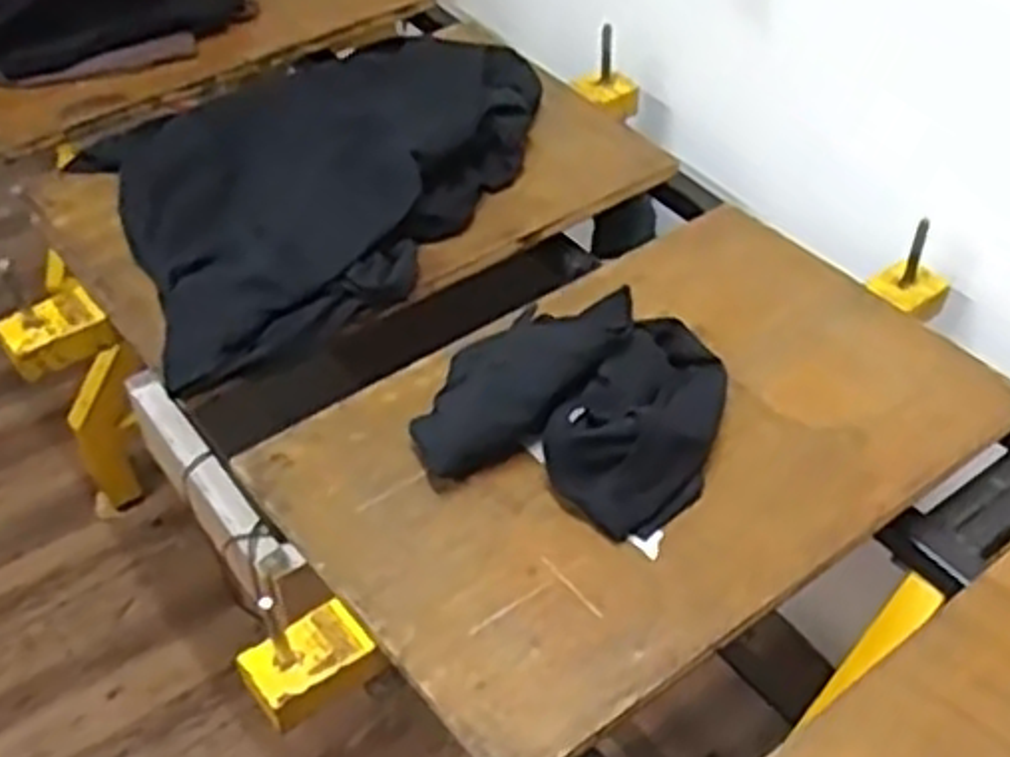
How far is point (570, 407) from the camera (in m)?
0.914
